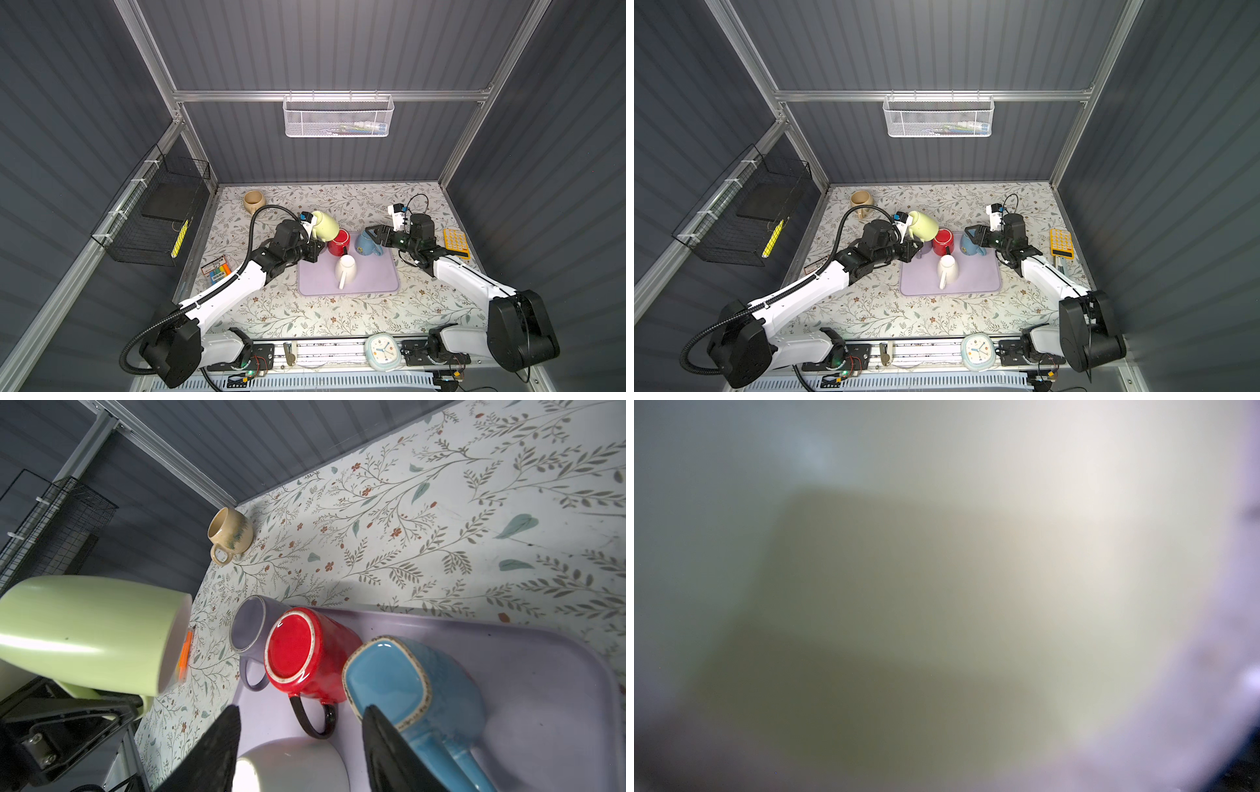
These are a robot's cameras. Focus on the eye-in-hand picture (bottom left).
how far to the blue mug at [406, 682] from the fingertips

2.6 inches.

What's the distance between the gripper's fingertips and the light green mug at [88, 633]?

6.0 inches.

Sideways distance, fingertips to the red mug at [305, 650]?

Right 0.2 inches.

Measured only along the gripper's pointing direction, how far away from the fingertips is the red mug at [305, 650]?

3.9 inches.

